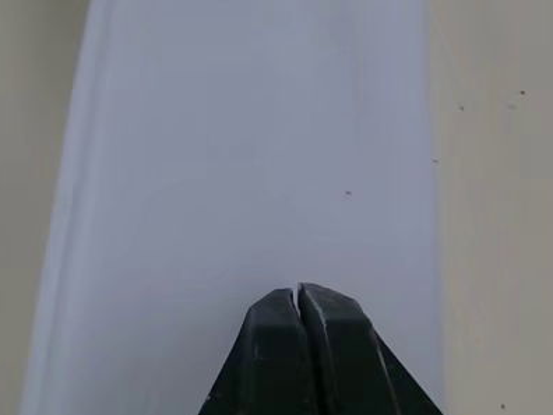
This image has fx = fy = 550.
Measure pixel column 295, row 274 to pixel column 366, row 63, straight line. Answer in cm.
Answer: Around 5.6cm.
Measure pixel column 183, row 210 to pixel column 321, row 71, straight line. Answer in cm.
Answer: Around 4.6cm.
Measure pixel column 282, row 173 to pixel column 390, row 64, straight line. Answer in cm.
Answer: Around 4.1cm.
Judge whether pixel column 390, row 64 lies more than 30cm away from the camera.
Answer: No.
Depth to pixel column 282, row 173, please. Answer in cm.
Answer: Around 11.5cm.
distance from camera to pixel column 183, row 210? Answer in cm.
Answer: Around 10.8cm.
